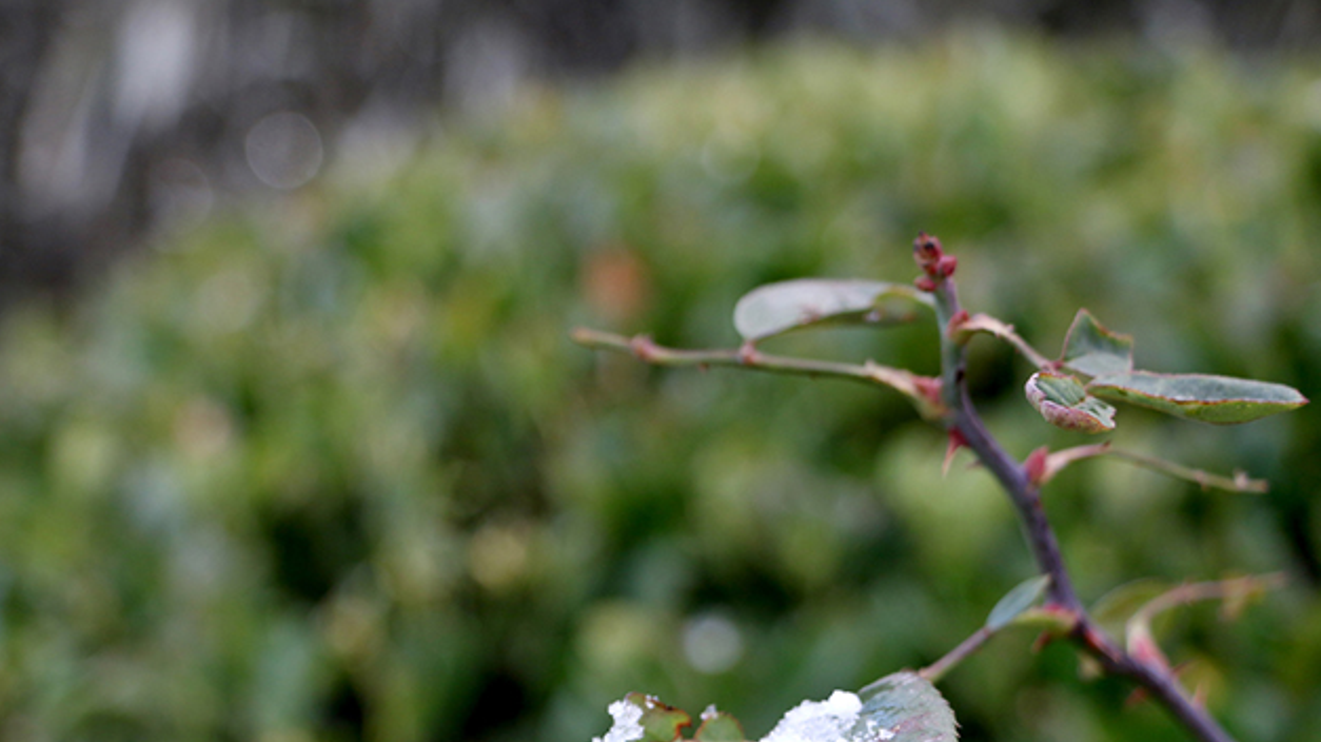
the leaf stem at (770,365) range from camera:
194 millimetres.
